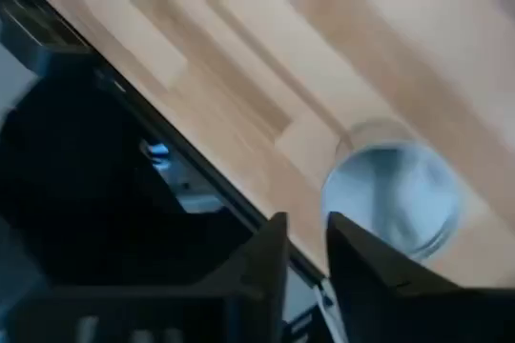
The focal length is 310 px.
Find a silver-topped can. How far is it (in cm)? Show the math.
Position in the image: (395, 199)
Endpoints: (338, 162), (460, 213)
Span in the image = √((460 - 338)² + (213 - 162)²) = 132 px
True span ≈ 9.9 cm
Distance = focal length × true span / span in the image = 310 × 9.9 / 132 = 23.2 cm
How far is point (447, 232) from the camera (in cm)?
23.9
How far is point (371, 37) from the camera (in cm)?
21.8
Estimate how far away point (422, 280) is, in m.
0.06
